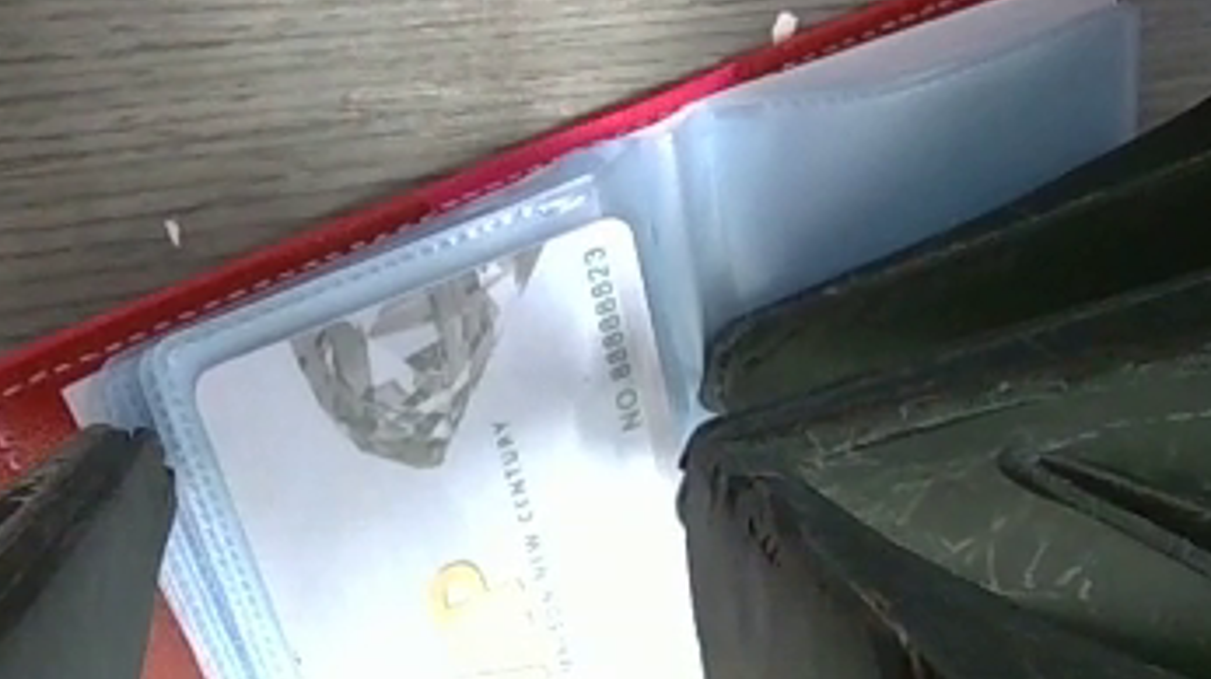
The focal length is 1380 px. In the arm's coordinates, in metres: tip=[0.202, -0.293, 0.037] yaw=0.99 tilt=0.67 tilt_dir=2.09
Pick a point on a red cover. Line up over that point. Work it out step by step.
Red cover: pixel (15, 407)
Spot straight below the gripper: (381, 432)
Gap right in the image: about -0.040 m
Gap up in the image: about 0.005 m
Image right, in the arm's axes = (cos(yaw), sin(yaw)) = (cos(0.99), sin(0.99)) = (0.549, 0.836)
Image up, in the arm's axes = (-sin(yaw), cos(yaw)) = (-0.836, 0.549)
Move = gap right * image right + gap up * image up = -0.040 * (0.549, 0.836) + 0.005 * (-0.836, 0.549) = (-0.026, -0.031) m
Goal = tip + move = (0.202, -0.293) + (-0.026, -0.031) = (0.176, -0.324) m
Length of the move = sqrt((-0.026)^2 + (-0.031)^2) = 0.040 m
Lined up to begin with (within 0.02 m)? 0.040 >= 0.02, so no
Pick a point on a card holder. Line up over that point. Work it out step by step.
Card holder: pixel (817, 152)
Spot straight below the gripper: (381, 432)
Gap right in the image: about 0.060 m
Gap up in the image: about 0.030 m
Image right, in the arm's axes = (cos(yaw), sin(yaw)) = (cos(0.99), sin(0.99)) = (0.549, 0.836)
Image up, in the arm's axes = (-sin(yaw), cos(yaw)) = (-0.836, 0.549)
Move = gap right * image right + gap up * image up = 0.060 * (0.549, 0.836) + 0.030 * (-0.836, 0.549) = (0.008, 0.067) m
Goal = tip + move = (0.202, -0.293) + (0.008, 0.067) = (0.210, -0.226) m
Length of the move = sqrt(0.008^2 + 0.067^2) = 0.067 m
Lined up to begin with (within 0.02 m)? 0.067 >= 0.02, so no
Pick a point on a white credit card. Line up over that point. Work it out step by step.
White credit card: pixel (453, 460)
Spot straight below the gripper: (381, 432)
Gap right in the image: about 0.010 m
Gap up in the image: about -0.006 m
Image right, in the arm's axes = (cos(yaw), sin(yaw)) = (cos(0.99), sin(0.99)) = (0.549, 0.836)
Image up, in the arm's axes = (-sin(yaw), cos(yaw)) = (-0.836, 0.549)
Move = gap right * image right + gap up * image up = 0.010 * (0.549, 0.836) + (-0.006) * (-0.836, 0.549) = (0.011, 0.005) m
Goal = tip + move = (0.202, -0.293) + (0.011, 0.005) = (0.213, -0.288) m
Length of the move = sqrt(0.011^2 + 0.005^2) = 0.012 m
Lined up to begin with (within 0.02 m)? 0.012 < 0.02, so yes
